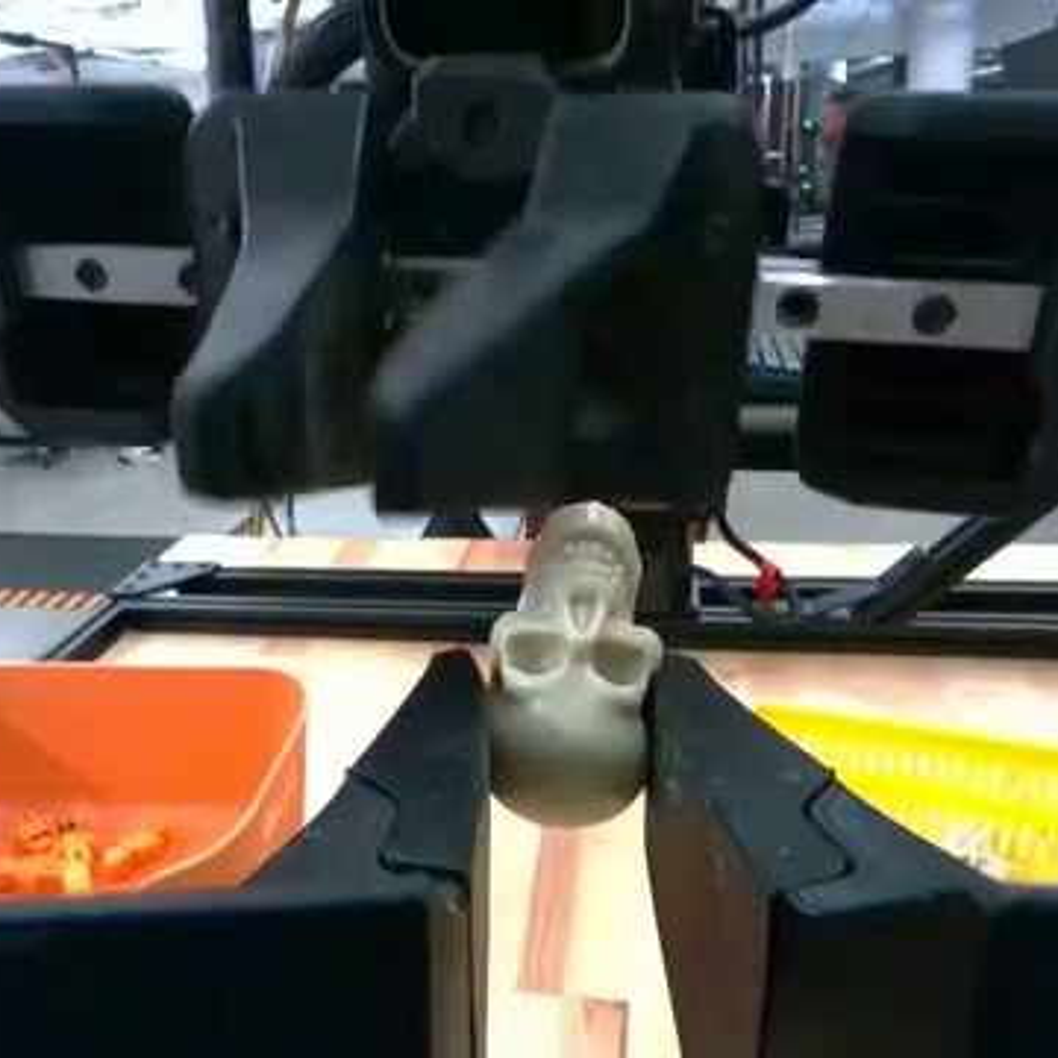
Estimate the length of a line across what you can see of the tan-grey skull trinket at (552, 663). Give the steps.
Real size ≈ 1.7 cm
Opposite edges: (490, 661), (655, 668)
Size in pixels = √((655 − 490)² + (668 − 661)²) = 165 px
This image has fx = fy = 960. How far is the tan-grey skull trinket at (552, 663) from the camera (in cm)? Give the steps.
Depth = focal length × real size ÷ size in pixels = 960 × 1.7 ÷ 165 = 9.9 cm
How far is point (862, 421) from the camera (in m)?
0.162
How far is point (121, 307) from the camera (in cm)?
17.8
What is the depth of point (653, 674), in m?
0.098
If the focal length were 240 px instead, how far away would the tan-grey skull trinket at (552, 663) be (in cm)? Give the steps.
Depth = focal length × real size ÷ size in pixels = 240 × 1.7 ÷ 165 = 2.5 cm
